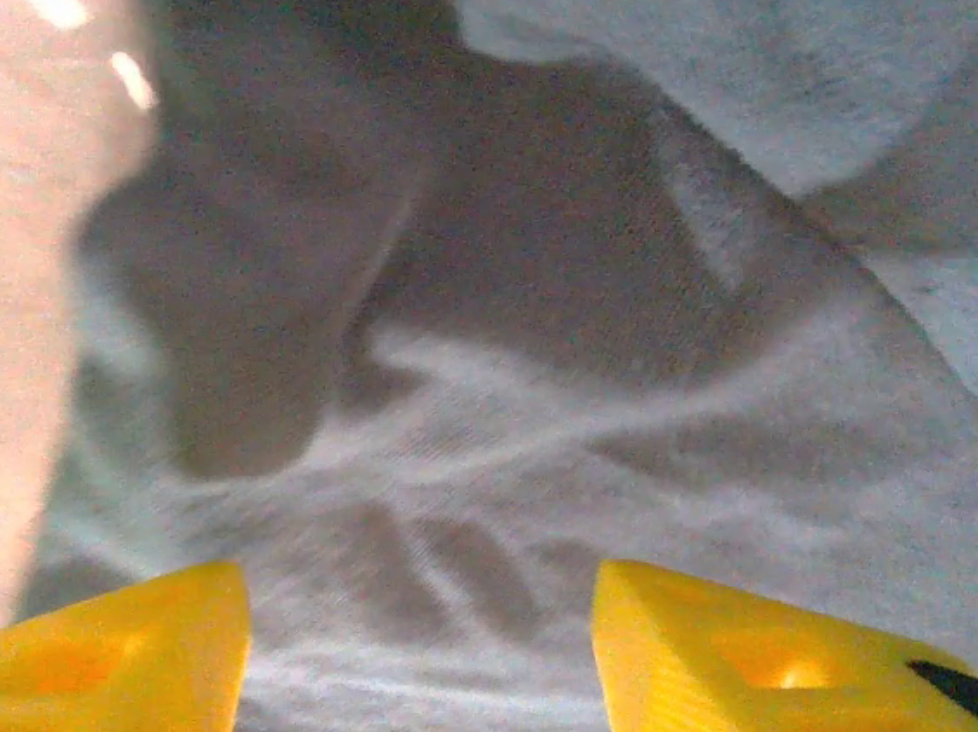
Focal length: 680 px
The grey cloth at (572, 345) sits 0.040 m from the gripper's fingertips.
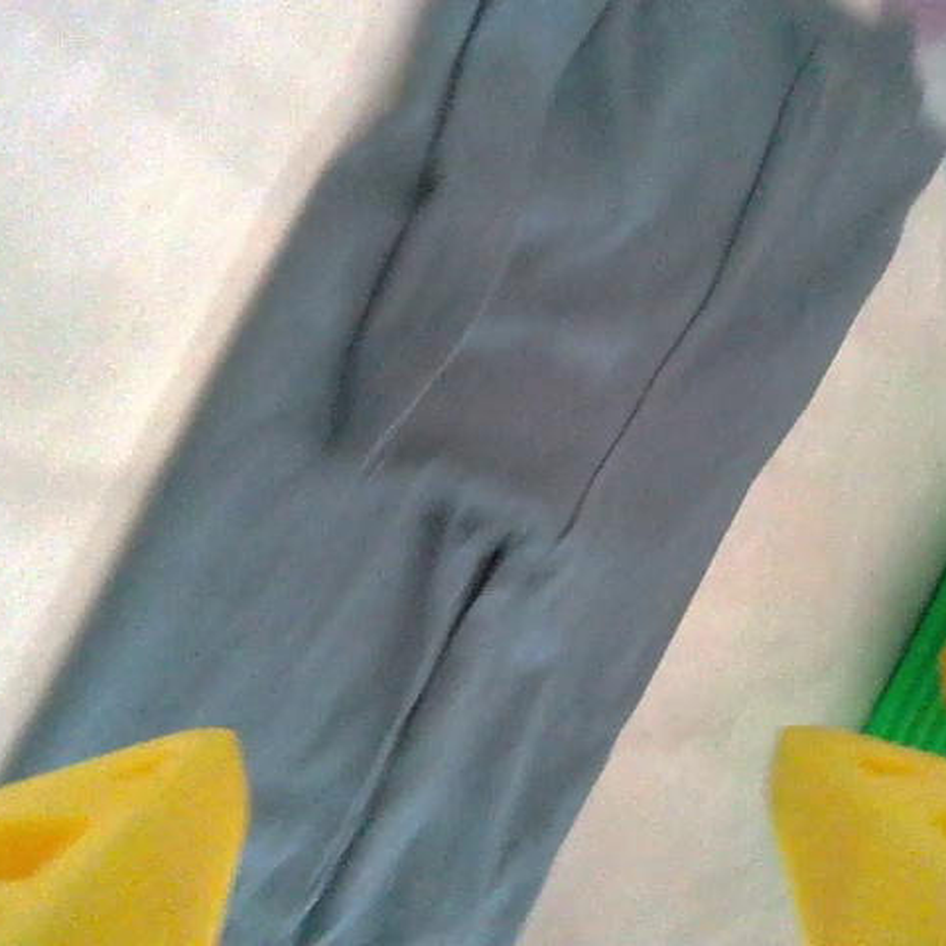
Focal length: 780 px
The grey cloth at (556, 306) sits 0.212 m from the gripper's fingertips.
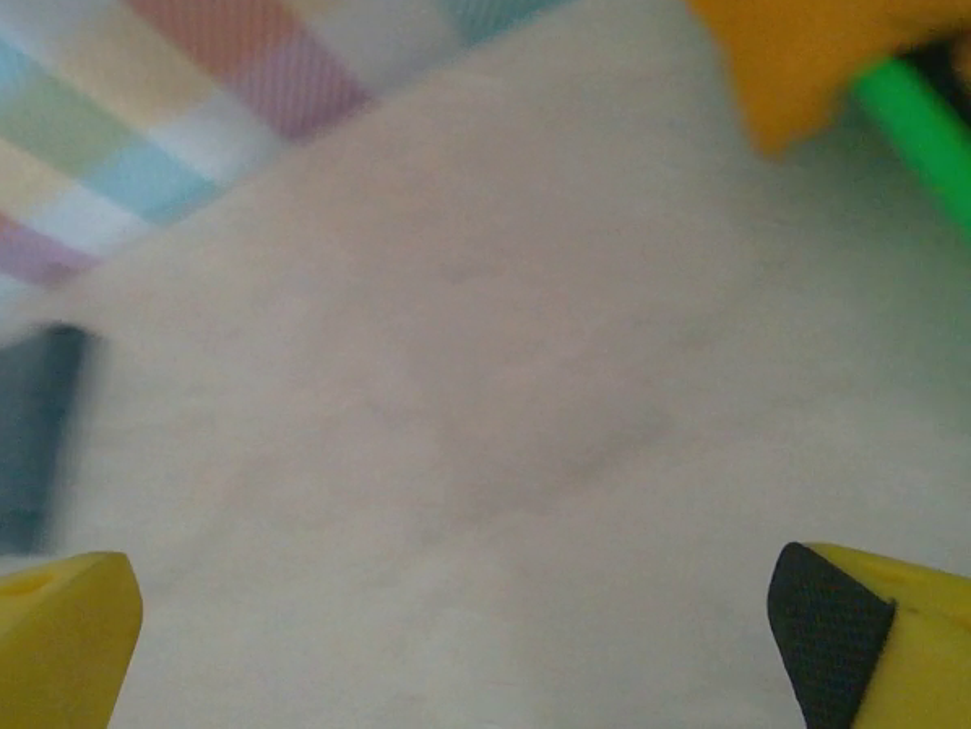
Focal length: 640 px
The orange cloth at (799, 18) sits 0.256 m from the gripper's fingertips.
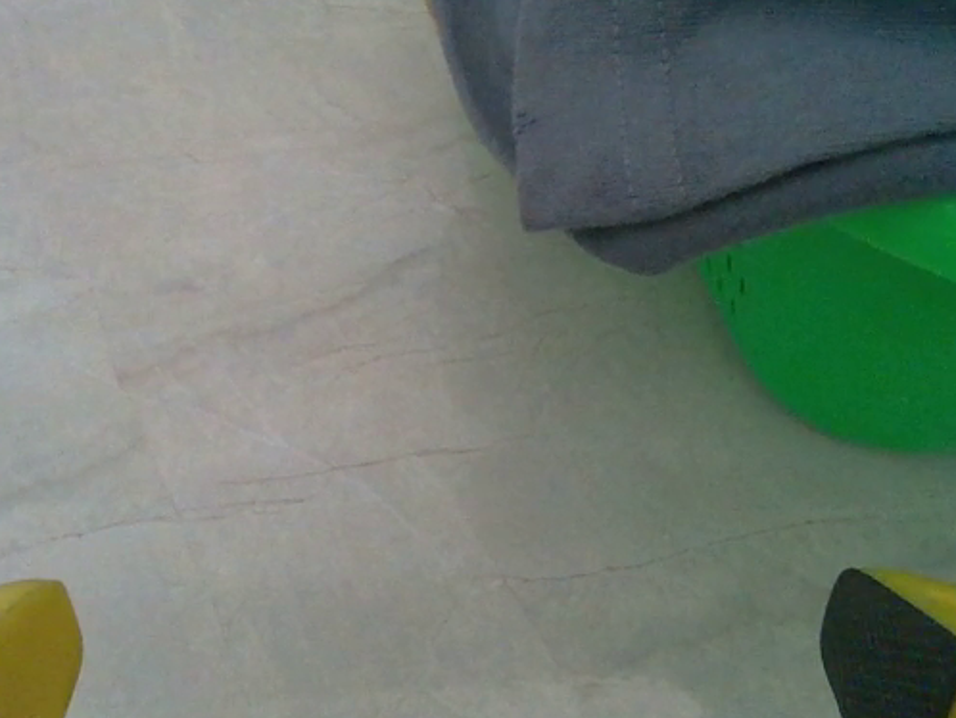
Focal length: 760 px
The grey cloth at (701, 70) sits 0.080 m from the gripper's fingertips.
